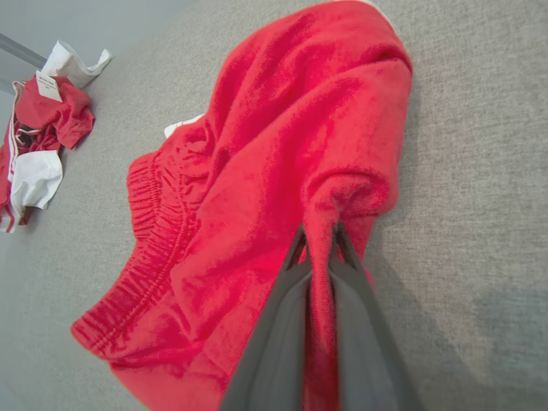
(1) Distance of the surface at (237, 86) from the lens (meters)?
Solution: 0.109 m.
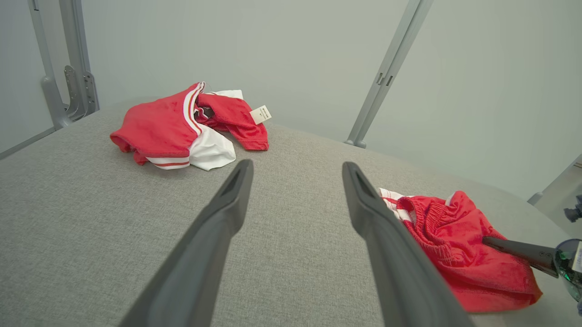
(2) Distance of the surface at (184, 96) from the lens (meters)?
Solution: 0.359 m.
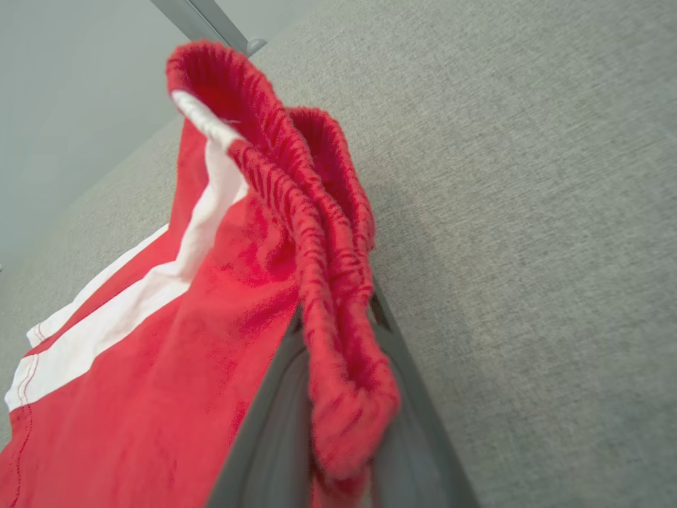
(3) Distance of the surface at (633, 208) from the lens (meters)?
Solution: 0.112 m.
